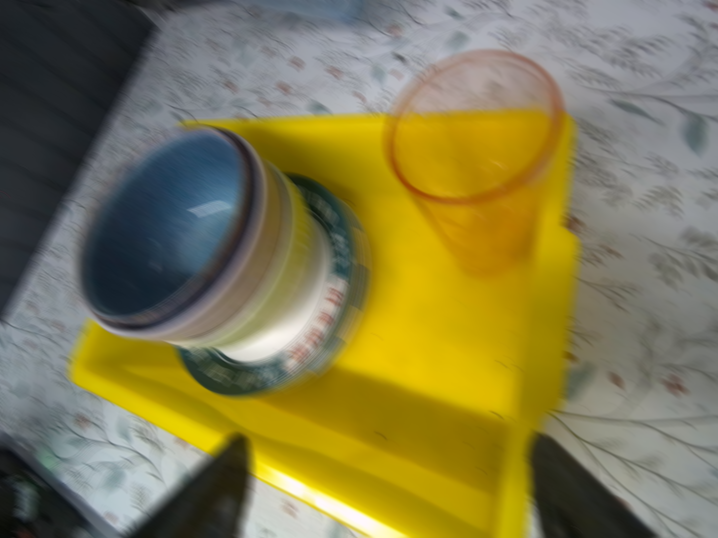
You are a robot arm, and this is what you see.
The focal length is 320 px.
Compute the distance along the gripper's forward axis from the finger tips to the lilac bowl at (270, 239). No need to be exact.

14 centimetres.

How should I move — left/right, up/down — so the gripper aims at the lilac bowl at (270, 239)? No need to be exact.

Left 8 centimetres / up 1 centimetre.

